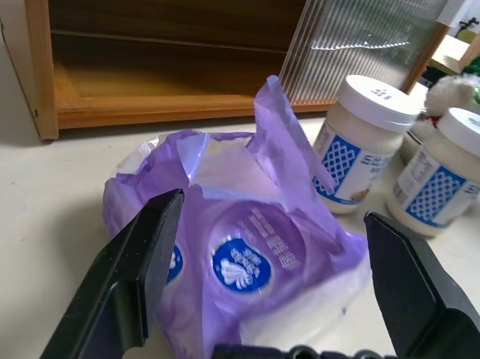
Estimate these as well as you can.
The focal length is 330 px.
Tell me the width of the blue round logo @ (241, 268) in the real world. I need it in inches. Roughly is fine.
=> I'd put it at 1 inch.
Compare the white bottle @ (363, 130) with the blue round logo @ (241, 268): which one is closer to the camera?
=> The blue round logo is closer.
